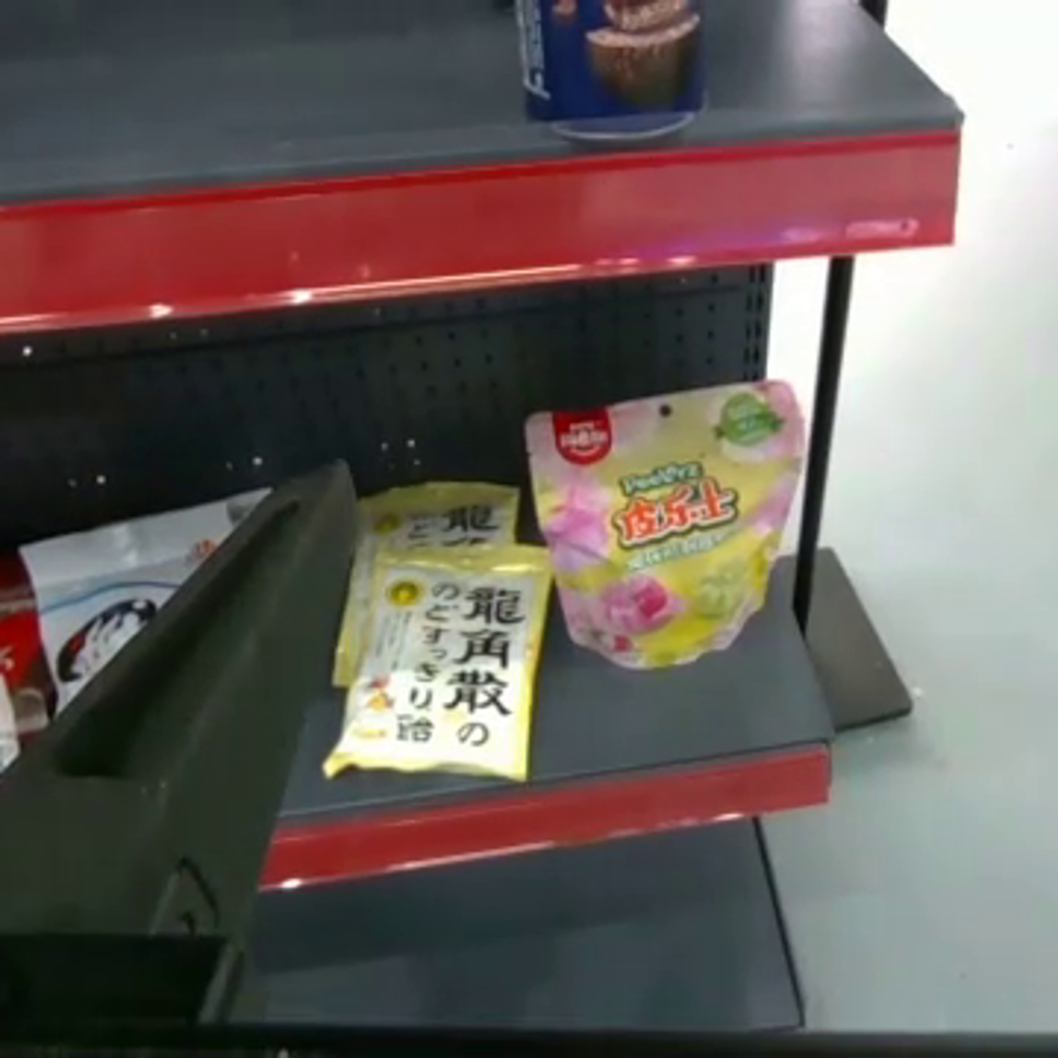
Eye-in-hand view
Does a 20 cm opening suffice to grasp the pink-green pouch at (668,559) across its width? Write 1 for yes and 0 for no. 1
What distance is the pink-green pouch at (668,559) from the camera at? 64.3 cm
